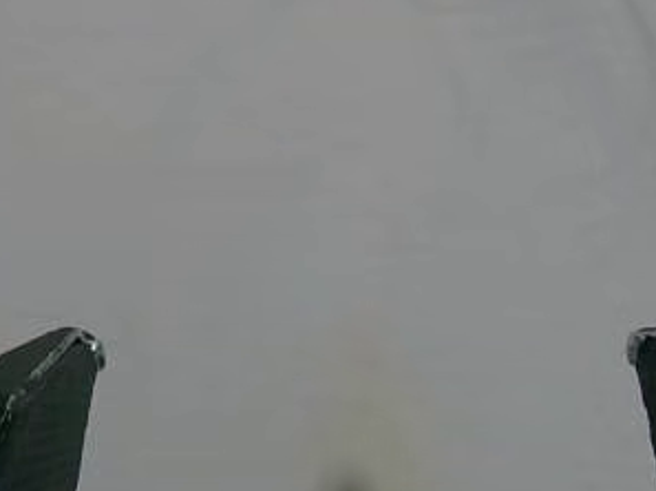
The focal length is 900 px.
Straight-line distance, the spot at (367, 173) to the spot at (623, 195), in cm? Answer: 7.6 cm.
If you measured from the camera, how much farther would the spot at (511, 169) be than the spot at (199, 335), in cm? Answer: 6.5 cm.
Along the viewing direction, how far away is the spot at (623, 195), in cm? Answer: 24.8 cm.
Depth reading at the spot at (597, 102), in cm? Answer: 27.5 cm.
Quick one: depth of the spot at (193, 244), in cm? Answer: 19.0 cm.
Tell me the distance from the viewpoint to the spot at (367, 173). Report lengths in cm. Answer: 22.1 cm.
